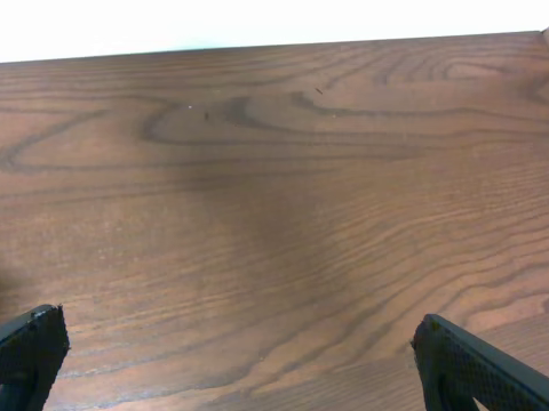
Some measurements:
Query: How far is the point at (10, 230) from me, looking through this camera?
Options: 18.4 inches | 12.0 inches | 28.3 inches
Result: 12.0 inches
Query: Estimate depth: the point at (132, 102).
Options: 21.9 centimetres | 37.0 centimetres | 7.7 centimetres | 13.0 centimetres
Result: 37.0 centimetres
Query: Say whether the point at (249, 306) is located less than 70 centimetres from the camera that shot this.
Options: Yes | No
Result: Yes
